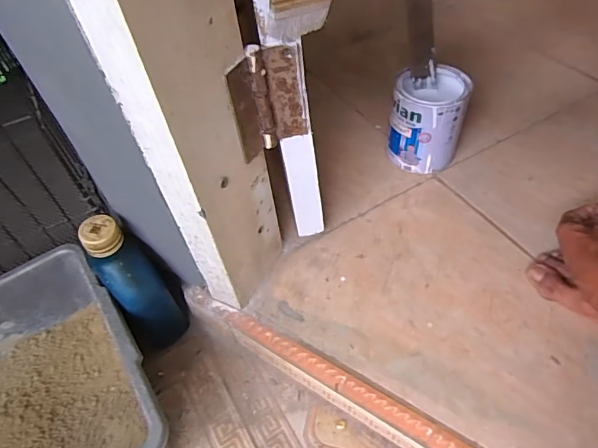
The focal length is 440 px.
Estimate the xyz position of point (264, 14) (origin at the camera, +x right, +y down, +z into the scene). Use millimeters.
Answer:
(-28, -168, 350)

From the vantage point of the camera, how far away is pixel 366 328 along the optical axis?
20.02 inches

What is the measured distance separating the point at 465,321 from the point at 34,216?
1.736 feet

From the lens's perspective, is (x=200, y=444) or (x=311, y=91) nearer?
(x=200, y=444)

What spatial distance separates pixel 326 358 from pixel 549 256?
30.0cm

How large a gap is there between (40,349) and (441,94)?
2.183ft

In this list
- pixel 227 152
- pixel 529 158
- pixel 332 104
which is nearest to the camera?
pixel 227 152

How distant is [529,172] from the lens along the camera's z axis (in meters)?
0.640

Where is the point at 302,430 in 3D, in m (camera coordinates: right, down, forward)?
(0.005, 0.244, 0.513)

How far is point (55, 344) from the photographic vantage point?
1.983 ft

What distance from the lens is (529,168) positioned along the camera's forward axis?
645 millimetres

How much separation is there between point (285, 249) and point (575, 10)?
0.833 meters

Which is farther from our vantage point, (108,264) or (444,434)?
(108,264)

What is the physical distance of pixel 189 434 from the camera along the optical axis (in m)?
0.520

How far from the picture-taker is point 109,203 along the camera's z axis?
48.9 cm

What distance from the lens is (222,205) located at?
0.419m

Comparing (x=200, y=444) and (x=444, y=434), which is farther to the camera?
(x=200, y=444)

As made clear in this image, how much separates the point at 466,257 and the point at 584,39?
61.3 cm

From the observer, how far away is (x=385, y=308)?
1.715 feet

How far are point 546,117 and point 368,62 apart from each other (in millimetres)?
348

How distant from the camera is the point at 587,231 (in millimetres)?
461

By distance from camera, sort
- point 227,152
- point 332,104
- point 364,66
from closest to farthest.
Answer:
point 227,152 < point 332,104 < point 364,66

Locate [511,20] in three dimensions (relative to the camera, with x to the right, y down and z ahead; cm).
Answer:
(45.6, -43.5, 93.3)
